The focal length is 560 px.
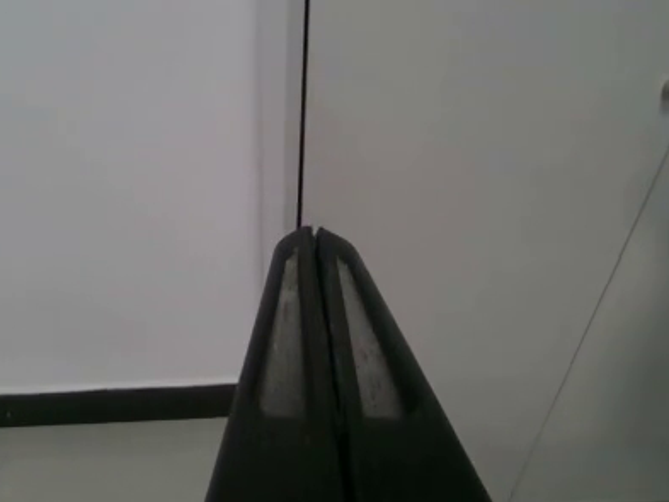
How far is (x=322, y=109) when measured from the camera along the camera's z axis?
307 millimetres

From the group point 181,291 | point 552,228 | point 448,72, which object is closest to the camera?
point 448,72

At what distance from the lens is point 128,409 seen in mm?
718

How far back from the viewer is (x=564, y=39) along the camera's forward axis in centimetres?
31.6

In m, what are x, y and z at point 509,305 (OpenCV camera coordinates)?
(0.126, 0.040, 0.421)

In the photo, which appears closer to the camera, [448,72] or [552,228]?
[448,72]

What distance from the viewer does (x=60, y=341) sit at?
0.658 metres

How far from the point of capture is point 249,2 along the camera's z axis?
0.502m

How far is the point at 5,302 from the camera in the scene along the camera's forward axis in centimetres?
61.6

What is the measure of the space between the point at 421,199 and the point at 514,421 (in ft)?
0.859

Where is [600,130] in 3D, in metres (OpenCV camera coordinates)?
(0.156, -0.071, 0.351)

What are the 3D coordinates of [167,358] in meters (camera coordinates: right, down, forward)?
(-0.216, 0.139, 0.701)

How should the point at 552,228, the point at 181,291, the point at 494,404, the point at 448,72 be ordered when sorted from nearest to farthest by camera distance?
1. the point at 448,72
2. the point at 552,228
3. the point at 494,404
4. the point at 181,291

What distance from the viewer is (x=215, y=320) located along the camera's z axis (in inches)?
26.89

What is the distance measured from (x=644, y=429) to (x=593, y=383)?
10.3 cm

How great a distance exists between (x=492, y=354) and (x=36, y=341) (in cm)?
53.3

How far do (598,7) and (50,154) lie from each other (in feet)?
1.586

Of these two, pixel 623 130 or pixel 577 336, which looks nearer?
pixel 623 130

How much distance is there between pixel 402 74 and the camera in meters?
0.306

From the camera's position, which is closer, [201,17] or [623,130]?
[623,130]

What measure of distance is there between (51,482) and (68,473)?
0.073ft

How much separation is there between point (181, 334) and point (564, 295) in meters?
0.449

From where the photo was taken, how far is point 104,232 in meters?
0.593
